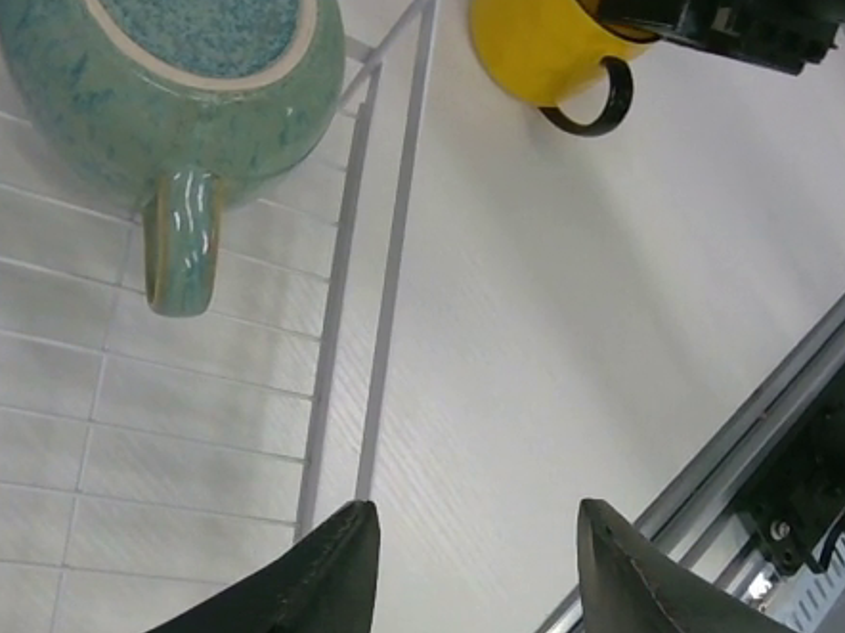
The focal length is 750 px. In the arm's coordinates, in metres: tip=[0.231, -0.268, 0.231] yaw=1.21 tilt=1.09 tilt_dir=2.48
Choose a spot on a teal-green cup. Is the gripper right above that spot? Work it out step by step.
Teal-green cup: pixel (182, 83)
Spot straight below the gripper: (250, 524)
Error right in the image ≈ -0.052 m
Error up in the image ≈ 0.124 m
Image right, in the arm's axes = (cos(yaw), sin(yaw)) = (cos(1.21), sin(1.21)) = (0.353, 0.936)
Image up, in the arm's axes = (-sin(yaw), cos(yaw)) = (-0.936, 0.353)
Move = error right * image right + error up * image up = -0.052 * (0.353, 0.936) + 0.124 * (-0.936, 0.353) = (-0.134, -0.005) m
Target = tip + move = (0.231, -0.268) + (-0.134, -0.005) = (0.097, -0.273) m
Length of the move = sqrt((-0.134)^2 + (-0.005)^2) = 0.134 m
Lined up (within 0.02 m)? 0.134 >= 0.02, so no
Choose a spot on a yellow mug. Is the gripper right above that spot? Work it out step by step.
Yellow mug: pixel (540, 41)
Spot straight below the gripper: (250, 524)
Error right in the image ≈ 0.122 m
Error up in the image ≈ 0.241 m
Image right, in the arm's axes = (cos(yaw), sin(yaw)) = (cos(1.21), sin(1.21)) = (0.353, 0.936)
Image up, in the arm's axes = (-sin(yaw), cos(yaw)) = (-0.936, 0.353)
Move = error right * image right + error up * image up = 0.122 * (0.353, 0.936) + 0.241 * (-0.936, 0.353) = (-0.183, 0.199) m
Target = tip + move = (0.231, -0.268) + (-0.183, 0.199) = (0.048, -0.069) m
Length of the move = sqrt((-0.183)^2 + 0.199^2) = 0.270 m
Lined up (within 0.02 m)? 0.270 >= 0.02, so no
